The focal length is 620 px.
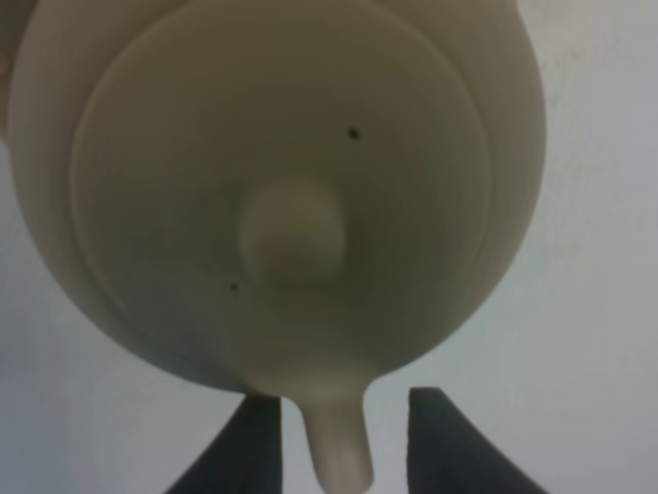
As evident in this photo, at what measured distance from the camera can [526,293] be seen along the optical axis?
0.648ft

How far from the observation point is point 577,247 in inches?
7.50

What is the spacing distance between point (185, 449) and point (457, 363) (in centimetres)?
9.4

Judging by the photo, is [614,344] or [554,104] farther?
[614,344]

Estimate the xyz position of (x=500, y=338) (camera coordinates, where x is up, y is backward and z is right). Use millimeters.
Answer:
(-29, -207, 55)

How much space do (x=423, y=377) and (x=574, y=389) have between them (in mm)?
60

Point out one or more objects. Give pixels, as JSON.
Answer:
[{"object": "brown teapot", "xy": [289, 154]}]

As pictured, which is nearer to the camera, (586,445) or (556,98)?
(556,98)

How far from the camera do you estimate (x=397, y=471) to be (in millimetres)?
234

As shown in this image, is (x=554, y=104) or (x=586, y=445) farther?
(x=586, y=445)

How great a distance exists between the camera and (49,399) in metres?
0.184

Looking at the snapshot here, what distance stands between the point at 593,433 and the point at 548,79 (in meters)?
0.150

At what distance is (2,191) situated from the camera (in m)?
0.148

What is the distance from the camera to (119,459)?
0.668 ft

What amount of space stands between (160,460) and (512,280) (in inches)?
5.03

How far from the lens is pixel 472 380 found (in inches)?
8.49

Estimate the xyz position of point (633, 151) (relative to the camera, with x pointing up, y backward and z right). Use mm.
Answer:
(27, -174, 83)

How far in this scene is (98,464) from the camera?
0.203 meters
